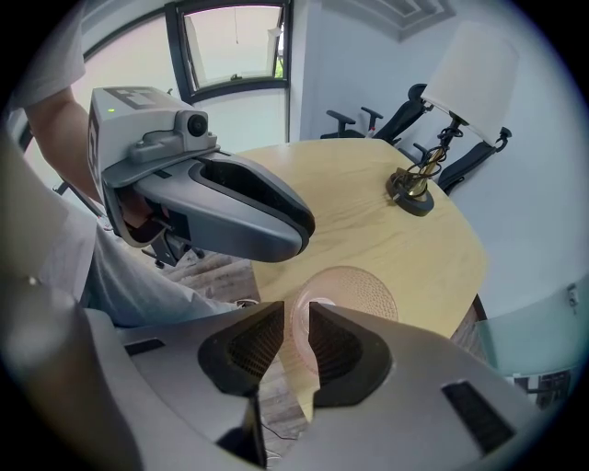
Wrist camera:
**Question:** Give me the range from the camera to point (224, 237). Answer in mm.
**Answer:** Point (224, 237) sits about 90 millimeters away.

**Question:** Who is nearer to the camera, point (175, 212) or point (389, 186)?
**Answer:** point (175, 212)

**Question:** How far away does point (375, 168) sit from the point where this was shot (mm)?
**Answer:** Point (375, 168) sits about 334 millimeters away.

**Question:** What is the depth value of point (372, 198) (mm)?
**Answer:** 271 millimeters.

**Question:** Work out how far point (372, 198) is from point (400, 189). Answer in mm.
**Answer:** About 63 millimeters apart.

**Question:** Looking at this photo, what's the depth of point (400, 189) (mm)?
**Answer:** 238 millimeters, roughly.

